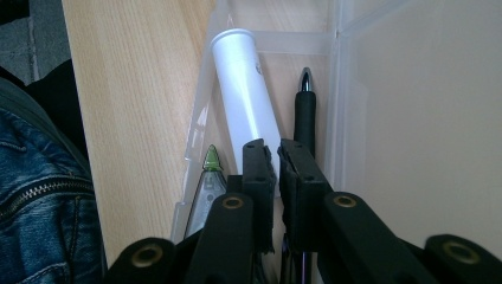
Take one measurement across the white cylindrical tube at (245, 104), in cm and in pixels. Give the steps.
Actual size: about 2.2 cm
Edges: (225, 109), (269, 100)
Size in pixels = sqrt((269 - 225)^2 + (109 - 100)^2) = 45 px
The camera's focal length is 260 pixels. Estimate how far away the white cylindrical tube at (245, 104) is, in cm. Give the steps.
Distance from the camera = focal length * actual size / size in pixels = 260 * 2.2 / 45 = 12.7 cm
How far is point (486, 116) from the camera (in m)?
0.14
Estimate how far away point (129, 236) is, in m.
0.14
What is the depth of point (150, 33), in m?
0.17
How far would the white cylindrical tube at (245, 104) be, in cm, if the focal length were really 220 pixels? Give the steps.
Distance from the camera = focal length * actual size / size in pixels = 220 * 2.2 / 45 = 10.8 cm
